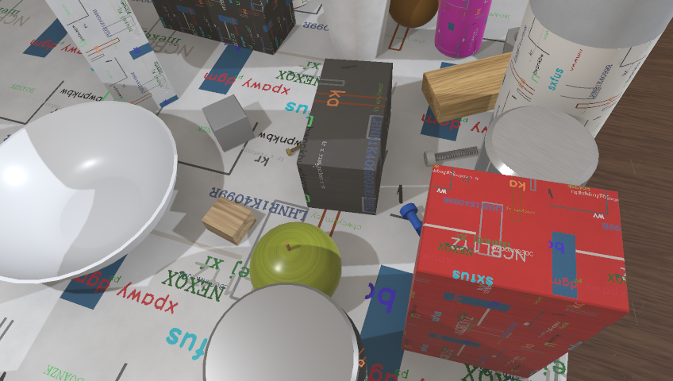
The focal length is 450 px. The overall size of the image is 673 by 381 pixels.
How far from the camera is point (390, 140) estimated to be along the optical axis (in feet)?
1.488

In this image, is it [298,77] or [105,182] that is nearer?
[105,182]

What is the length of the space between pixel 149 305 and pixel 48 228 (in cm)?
13.5

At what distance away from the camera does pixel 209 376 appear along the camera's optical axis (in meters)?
0.197

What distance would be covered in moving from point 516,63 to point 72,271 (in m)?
0.398

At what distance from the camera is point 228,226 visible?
39.3cm

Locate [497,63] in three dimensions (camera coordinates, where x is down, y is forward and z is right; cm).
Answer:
(-13.1, 46.5, 16.7)

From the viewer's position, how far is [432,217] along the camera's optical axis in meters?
0.226

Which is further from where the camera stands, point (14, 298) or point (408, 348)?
point (14, 298)

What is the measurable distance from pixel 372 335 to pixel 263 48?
0.355m

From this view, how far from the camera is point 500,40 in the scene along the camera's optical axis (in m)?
0.521

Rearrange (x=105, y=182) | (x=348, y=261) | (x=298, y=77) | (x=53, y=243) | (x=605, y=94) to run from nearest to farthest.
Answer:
1. (x=605, y=94)
2. (x=348, y=261)
3. (x=53, y=243)
4. (x=105, y=182)
5. (x=298, y=77)

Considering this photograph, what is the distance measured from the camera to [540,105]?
0.341m

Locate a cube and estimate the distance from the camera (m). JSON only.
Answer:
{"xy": [228, 122], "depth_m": 0.435}

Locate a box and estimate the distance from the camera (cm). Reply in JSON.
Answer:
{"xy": [513, 270], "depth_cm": 20.8}

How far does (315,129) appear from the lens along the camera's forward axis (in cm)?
37.5

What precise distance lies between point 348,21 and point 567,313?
35.3 cm

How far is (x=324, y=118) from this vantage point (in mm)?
381

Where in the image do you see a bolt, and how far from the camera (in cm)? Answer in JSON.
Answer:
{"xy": [448, 155], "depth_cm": 42.6}

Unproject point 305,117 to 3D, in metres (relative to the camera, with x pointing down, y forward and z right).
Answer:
(-0.079, 0.479, -0.034)

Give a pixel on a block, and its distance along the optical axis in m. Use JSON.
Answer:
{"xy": [465, 87], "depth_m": 0.450}
